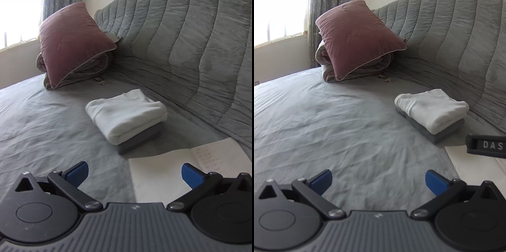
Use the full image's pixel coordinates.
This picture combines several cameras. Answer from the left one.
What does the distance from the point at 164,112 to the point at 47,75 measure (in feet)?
2.732

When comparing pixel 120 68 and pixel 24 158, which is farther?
pixel 120 68

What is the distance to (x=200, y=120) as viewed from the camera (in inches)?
17.15

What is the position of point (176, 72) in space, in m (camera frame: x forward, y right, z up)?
(0.521, 0.197, 0.212)

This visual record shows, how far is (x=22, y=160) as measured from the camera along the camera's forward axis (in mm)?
328

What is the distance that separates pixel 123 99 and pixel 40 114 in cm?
36.8

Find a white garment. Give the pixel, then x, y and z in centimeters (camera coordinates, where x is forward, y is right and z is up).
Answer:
(128,114), at (35.5, 0.5, 2.8)

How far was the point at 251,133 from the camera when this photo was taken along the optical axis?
11.40 inches

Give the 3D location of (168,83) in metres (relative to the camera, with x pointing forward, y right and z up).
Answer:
(0.566, 0.175, 0.180)

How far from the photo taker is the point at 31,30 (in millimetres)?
1637

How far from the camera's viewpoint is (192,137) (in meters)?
0.385

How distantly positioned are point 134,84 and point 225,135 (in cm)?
49.9

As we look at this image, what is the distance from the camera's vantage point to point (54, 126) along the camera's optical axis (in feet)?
1.523

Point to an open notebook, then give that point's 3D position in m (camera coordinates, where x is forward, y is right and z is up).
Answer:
[172, 168], at (0.294, 0.102, -0.094)

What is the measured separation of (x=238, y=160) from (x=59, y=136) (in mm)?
519

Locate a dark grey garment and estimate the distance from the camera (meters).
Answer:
(143,138), 0.367 meters

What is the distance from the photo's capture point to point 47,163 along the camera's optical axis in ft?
1.080

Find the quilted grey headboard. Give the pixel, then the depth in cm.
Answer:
(221, 58), 33.7 cm

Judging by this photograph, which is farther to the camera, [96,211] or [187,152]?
[187,152]

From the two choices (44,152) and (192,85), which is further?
(192,85)

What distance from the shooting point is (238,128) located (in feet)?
1.058
